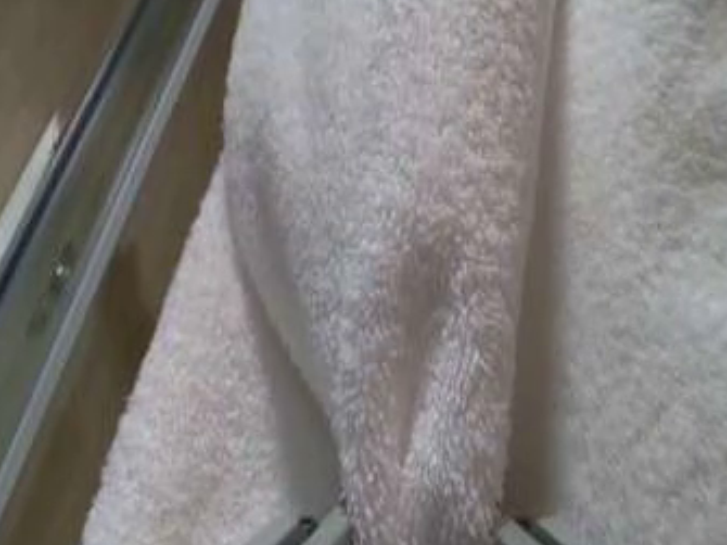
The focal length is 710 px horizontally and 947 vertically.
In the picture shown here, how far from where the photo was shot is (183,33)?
0.509 meters

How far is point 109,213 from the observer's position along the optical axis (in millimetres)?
424

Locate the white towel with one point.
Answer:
(493, 170)

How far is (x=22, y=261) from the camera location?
1.398 ft

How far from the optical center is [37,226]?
437 mm

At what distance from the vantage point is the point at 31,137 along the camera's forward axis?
88.0cm

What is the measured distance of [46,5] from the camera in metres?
0.942

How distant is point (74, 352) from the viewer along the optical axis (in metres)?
0.380

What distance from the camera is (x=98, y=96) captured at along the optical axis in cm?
49.1
